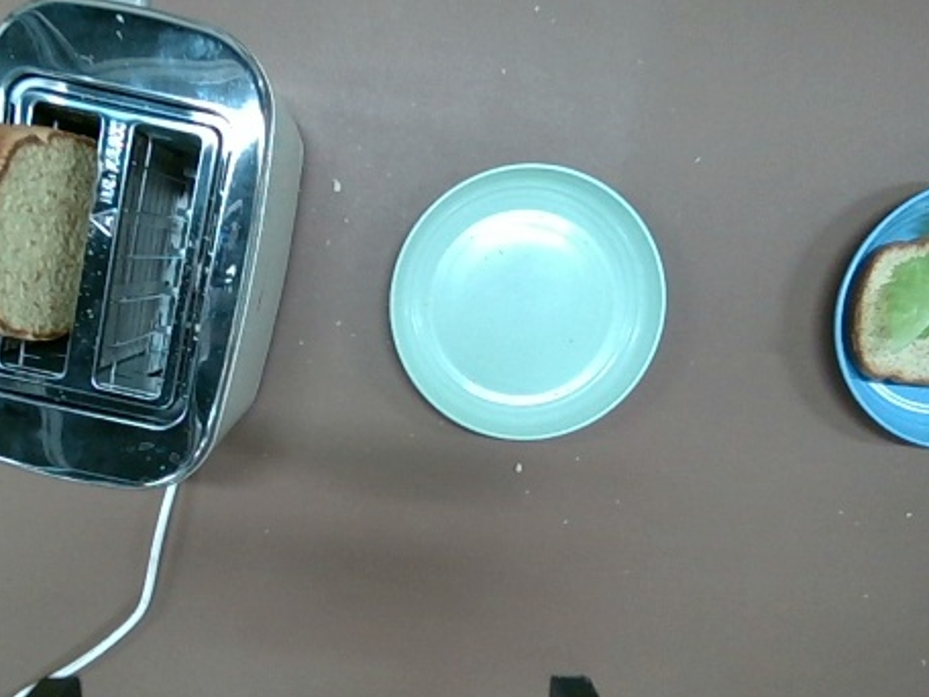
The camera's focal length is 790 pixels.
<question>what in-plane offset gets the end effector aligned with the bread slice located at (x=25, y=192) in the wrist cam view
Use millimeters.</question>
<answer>154 mm to the left, then 139 mm up</answer>
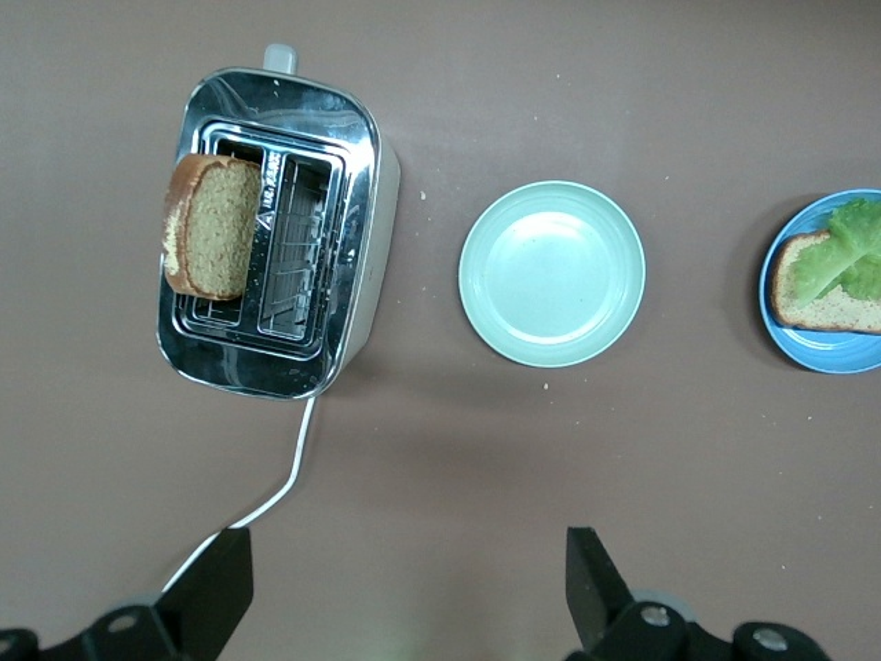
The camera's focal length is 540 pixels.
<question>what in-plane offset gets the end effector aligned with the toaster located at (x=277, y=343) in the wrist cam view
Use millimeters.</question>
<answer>122 mm to the left, then 34 mm up</answer>
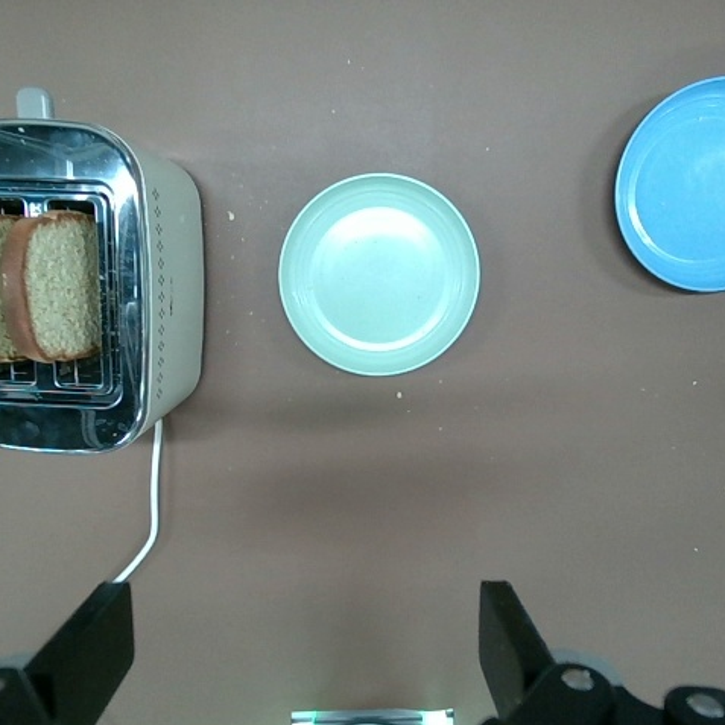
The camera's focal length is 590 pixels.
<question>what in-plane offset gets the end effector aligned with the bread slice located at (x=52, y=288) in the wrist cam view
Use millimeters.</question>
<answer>195 mm to the left, then 99 mm up</answer>
